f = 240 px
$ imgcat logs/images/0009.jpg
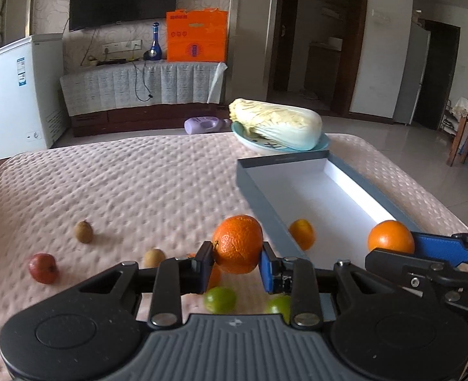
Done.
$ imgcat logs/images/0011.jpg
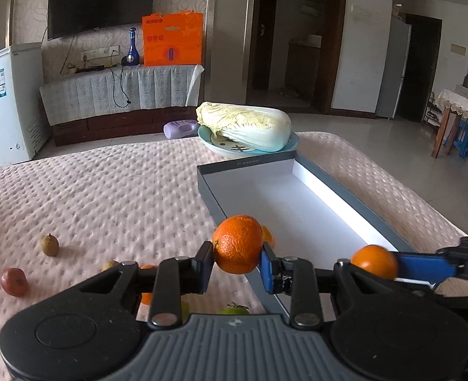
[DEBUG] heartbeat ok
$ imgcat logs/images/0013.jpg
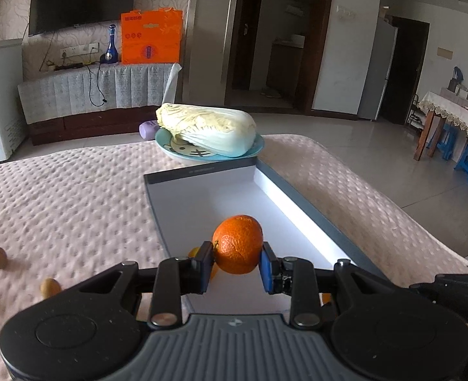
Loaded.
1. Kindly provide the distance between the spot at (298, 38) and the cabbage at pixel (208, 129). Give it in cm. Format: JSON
{"answer_cm": 286.9}
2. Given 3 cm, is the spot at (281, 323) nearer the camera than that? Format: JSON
{"answer": false}
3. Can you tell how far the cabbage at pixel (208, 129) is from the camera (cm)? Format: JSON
{"answer_cm": 40.5}
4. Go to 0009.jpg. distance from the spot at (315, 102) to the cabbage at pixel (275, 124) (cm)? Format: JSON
{"answer_cm": 274.4}
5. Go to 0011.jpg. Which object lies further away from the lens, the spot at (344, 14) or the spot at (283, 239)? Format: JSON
{"answer": "spot at (344, 14)"}
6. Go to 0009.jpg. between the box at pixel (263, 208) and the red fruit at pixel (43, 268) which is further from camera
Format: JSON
{"answer": "box"}
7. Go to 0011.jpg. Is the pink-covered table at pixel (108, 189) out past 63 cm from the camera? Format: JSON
{"answer": false}
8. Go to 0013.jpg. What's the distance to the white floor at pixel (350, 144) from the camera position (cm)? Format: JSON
{"answer_cm": 208.2}
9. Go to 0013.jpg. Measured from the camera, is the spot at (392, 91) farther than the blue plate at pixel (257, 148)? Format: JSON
{"answer": true}
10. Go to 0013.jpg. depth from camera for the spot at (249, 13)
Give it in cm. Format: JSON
{"answer_cm": 266.0}
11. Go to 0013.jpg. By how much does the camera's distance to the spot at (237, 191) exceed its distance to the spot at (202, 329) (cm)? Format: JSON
{"answer_cm": 30.1}
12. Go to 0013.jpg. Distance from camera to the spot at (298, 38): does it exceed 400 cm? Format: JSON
{"answer": false}
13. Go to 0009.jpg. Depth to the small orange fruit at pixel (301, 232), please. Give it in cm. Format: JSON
{"answer_cm": 24.8}
